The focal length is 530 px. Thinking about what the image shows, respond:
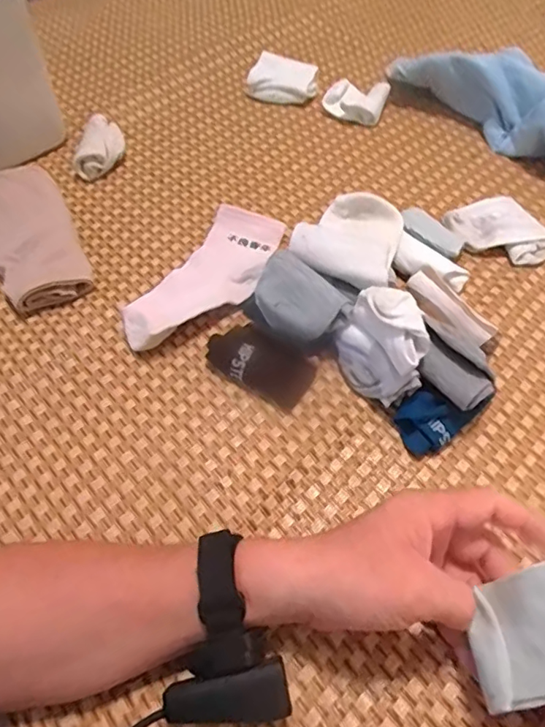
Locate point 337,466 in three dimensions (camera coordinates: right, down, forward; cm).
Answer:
(5.1, 8.2, 41.9)

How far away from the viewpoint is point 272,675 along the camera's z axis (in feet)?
0.991

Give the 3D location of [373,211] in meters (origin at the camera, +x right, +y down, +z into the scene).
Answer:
(0.109, -0.163, 0.566)

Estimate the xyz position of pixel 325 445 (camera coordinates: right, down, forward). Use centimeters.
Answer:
(4.3, 6.6, 42.6)

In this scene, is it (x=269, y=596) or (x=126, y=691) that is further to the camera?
(x=126, y=691)

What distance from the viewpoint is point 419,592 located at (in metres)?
0.281

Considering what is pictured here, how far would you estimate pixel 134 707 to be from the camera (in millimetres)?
337

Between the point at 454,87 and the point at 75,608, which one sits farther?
the point at 454,87

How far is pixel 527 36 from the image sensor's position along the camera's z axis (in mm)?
847

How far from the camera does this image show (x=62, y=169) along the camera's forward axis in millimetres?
644

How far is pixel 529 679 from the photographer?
0.967ft

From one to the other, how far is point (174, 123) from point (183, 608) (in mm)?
616

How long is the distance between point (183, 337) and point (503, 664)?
351 millimetres

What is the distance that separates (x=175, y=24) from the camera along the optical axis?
871mm

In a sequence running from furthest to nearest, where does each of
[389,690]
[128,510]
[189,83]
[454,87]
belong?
1. [189,83]
2. [454,87]
3. [128,510]
4. [389,690]

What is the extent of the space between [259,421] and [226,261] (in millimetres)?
182

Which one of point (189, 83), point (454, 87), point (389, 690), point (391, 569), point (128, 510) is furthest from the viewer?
point (189, 83)

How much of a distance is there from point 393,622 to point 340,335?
0.769ft

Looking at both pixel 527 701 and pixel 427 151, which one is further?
pixel 427 151

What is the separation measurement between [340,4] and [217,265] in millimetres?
634

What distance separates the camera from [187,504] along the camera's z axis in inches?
15.97

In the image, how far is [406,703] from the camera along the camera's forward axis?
0.329m

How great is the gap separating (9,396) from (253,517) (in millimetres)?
242
